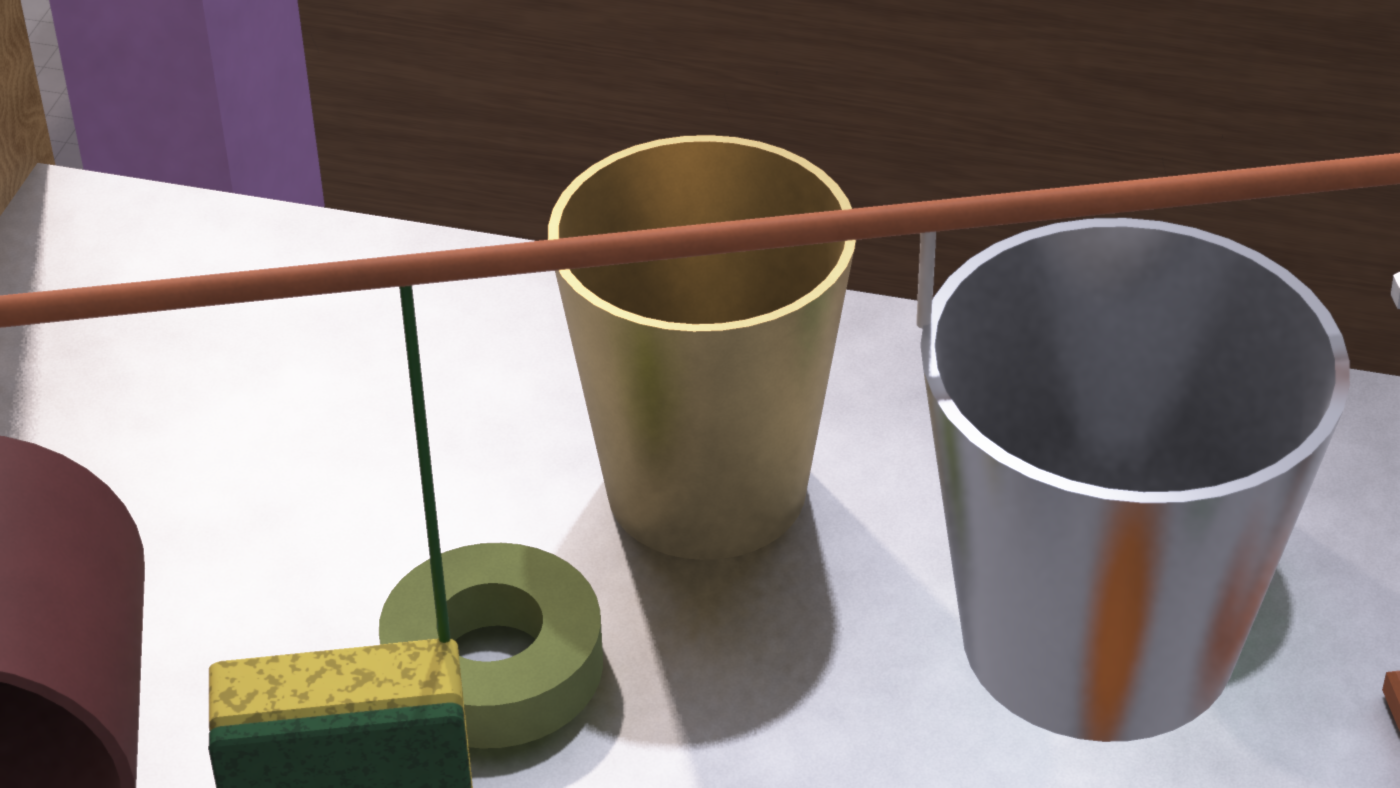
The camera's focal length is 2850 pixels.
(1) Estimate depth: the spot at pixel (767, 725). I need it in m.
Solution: It's roughly 0.847m from the lens.
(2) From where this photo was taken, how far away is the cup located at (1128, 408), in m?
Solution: The depth is 0.665m.
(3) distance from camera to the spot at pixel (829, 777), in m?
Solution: About 0.832m.
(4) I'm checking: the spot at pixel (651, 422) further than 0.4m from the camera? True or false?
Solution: true
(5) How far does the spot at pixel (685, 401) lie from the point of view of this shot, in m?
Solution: About 0.839m.
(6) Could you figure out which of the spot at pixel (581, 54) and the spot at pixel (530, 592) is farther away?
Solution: Farther: the spot at pixel (581, 54)
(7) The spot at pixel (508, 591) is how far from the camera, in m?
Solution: 0.866m, roughly.
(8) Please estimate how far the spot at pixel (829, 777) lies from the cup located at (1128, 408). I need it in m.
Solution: About 0.208m.
